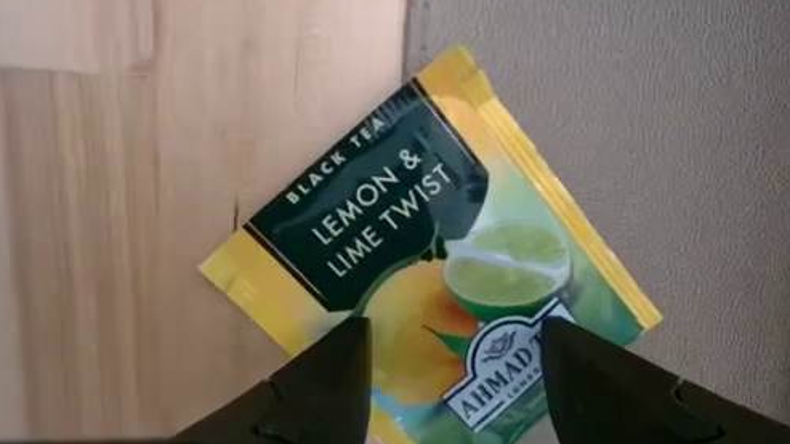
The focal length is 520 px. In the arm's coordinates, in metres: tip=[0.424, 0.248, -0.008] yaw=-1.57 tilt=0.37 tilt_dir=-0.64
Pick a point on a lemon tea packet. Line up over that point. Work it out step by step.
Lemon tea packet: pixel (427, 233)
Spot straight below the gripper: (459, 343)
Offset right in the image ≈ -0.008 m
Offset up in the image ≈ 0.023 m
Image right, in the arm's axes = (cos(yaw), sin(yaw)) = (cos(-1.57), sin(-1.57)) = (0.001, -1.000)
Image up, in the arm's axes = (-sin(yaw), cos(yaw)) = (1.000, 0.001)
Move = offset right × image right + offset up × image up = -0.008 × (0.001, -1.000) + 0.023 × (1.000, 0.001) = (0.023, 0.008) m
New position = tip + move = (0.424, 0.248) + (0.023, 0.008) = (0.447, 0.256) m
Distance to move = √(0.023² + 0.008²) = 0.024 m
Lined up to begin with (within 0.02 m)? 0.024 ≥ 0.02, so no
